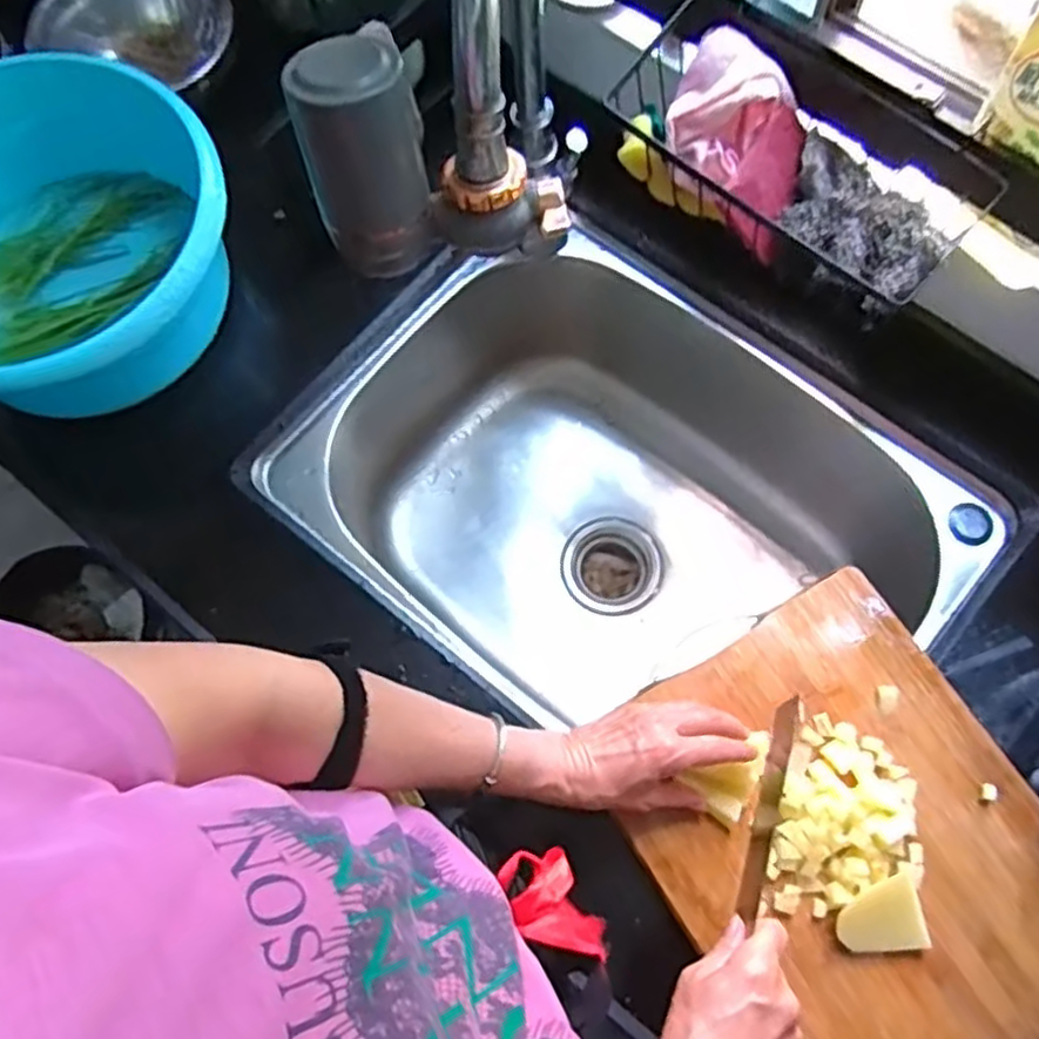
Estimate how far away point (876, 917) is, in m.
0.540
